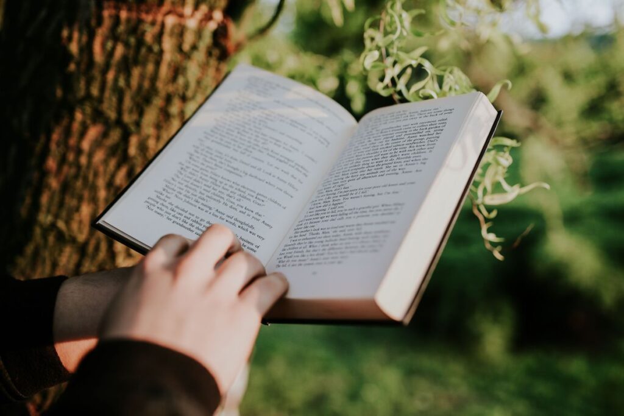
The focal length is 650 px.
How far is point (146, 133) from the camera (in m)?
0.615
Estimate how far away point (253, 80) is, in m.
0.584
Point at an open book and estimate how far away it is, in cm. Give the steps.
Pixel: (315, 189)
Edges: (128, 186), (462, 196)
Apparent span = √((462 − 128)² + (196 − 186)²) = 334 px
Real span ≈ 25.0 cm
Distance from the camera = focal length × real span / apparent span = 650 × 25.0 / 334 = 48.7 cm
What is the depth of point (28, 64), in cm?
60.6
